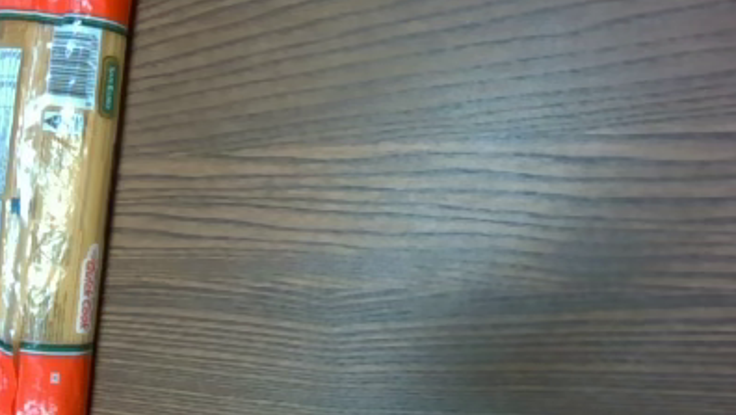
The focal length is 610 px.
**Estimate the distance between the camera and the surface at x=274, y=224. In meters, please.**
0.317 m

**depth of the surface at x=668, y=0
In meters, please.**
0.291 m

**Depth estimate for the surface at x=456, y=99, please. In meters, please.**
0.305 m

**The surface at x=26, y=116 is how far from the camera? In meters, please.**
0.309 m

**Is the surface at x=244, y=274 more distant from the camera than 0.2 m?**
Yes

